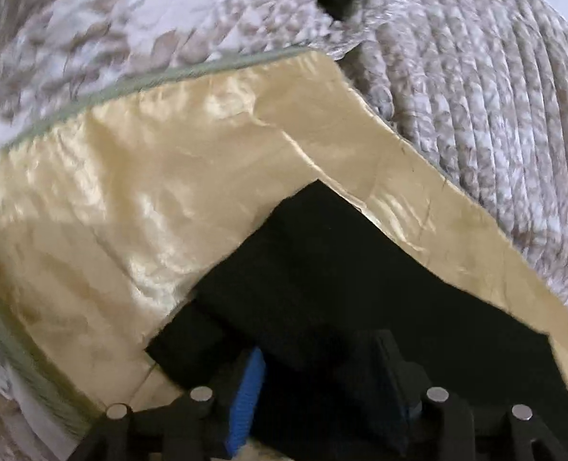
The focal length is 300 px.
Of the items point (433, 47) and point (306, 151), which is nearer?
point (306, 151)

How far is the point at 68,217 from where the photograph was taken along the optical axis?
108 millimetres

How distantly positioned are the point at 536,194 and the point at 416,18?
0.372 meters

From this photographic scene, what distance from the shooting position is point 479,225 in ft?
1.166

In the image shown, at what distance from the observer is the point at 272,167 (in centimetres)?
20.6

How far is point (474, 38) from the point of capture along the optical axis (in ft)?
1.118

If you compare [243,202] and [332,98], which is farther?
[332,98]

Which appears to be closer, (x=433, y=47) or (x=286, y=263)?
(x=286, y=263)

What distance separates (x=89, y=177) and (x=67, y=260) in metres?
0.048

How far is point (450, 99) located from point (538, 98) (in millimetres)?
181

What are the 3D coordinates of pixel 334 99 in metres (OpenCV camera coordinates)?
(0.062, -0.172, 0.353)

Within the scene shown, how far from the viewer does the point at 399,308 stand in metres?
0.171

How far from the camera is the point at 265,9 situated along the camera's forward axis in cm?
24.2

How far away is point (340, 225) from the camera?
0.628 ft

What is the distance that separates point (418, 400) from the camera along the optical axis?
0.214 ft

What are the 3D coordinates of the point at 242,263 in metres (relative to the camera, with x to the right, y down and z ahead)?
(-0.020, 0.016, 0.140)

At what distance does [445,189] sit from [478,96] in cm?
18.7

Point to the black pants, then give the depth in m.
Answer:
[369, 276], 0.175 m
